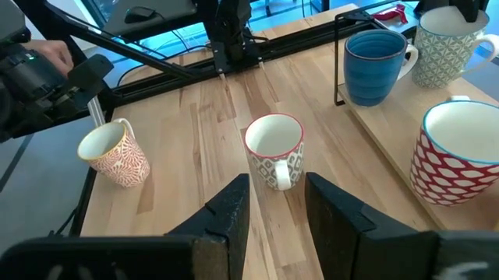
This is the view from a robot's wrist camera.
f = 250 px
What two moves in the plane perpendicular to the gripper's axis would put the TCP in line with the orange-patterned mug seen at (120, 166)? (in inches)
It's 9.5 inches left and 5.4 inches down.
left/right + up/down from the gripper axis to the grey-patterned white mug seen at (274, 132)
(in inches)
You'd move 0.8 inches right and 2.8 inches down.
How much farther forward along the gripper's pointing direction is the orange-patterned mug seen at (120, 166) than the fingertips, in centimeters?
Close to 29.2 centimeters.
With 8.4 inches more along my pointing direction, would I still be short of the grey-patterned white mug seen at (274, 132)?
Yes.
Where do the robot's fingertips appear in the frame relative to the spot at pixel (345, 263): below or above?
The robot's fingertips appear above the spot at pixel (345, 263) in the frame.
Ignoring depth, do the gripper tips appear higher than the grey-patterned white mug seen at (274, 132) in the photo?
No.
